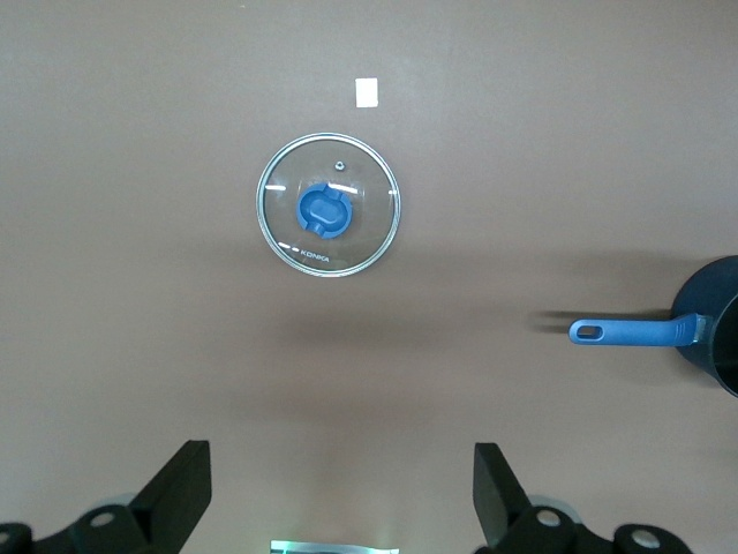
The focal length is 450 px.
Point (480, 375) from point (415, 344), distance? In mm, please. 99
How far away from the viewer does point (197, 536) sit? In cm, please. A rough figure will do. 66
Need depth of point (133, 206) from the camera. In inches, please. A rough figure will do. 21
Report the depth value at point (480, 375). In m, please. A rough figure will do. 0.60
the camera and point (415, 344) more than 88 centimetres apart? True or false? false
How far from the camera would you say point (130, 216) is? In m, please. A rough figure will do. 0.53
